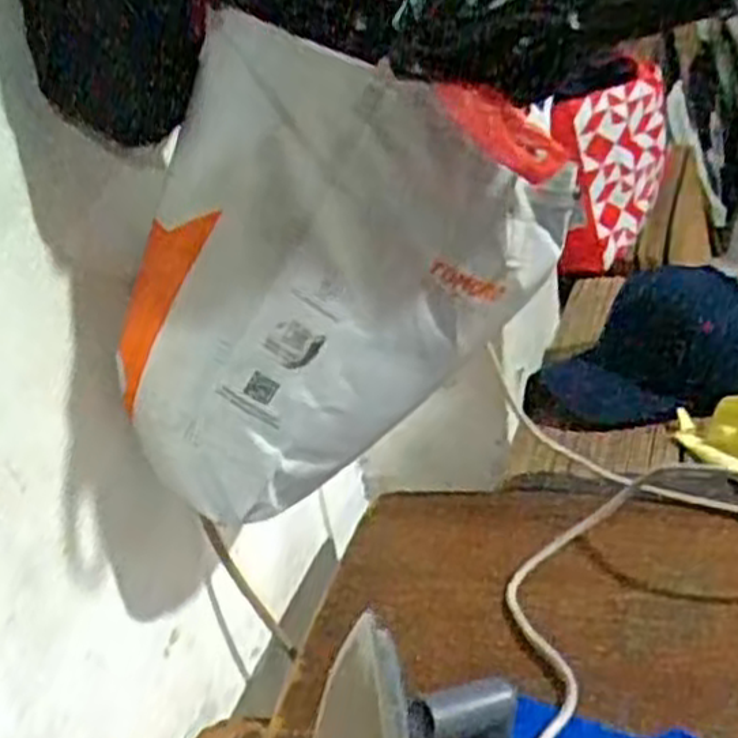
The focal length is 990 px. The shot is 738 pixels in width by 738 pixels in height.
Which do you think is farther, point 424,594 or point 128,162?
point 424,594

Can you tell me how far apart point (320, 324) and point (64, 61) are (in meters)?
0.24

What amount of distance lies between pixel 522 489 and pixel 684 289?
0.980 feet

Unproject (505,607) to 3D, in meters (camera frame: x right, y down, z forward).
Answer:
(0.116, 0.202, 0.836)

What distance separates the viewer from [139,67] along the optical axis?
0.60 metres

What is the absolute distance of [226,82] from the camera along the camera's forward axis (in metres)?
0.56

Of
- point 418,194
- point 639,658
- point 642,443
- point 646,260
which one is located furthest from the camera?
point 646,260

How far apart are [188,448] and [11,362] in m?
0.13

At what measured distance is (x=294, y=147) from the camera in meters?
0.55

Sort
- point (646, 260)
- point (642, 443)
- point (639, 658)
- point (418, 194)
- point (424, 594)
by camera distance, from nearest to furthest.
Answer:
1. point (418, 194)
2. point (639, 658)
3. point (424, 594)
4. point (642, 443)
5. point (646, 260)

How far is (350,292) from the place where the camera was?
0.58m

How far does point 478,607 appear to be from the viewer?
0.84m

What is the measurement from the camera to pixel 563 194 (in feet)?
1.95

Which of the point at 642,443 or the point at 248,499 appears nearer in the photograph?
the point at 248,499

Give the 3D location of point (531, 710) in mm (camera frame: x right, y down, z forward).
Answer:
(118, 247, 712)

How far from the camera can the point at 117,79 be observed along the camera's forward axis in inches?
24.23

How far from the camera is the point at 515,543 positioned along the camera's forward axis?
2.916 feet

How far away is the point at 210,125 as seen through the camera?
59.3 centimetres

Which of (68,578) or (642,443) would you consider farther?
(642,443)

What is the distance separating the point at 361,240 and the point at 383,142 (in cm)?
6.0

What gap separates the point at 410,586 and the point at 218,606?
0.17 m

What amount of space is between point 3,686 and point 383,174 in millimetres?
385

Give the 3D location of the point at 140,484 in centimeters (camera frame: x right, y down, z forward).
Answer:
(-17.5, 8.8, 74.9)
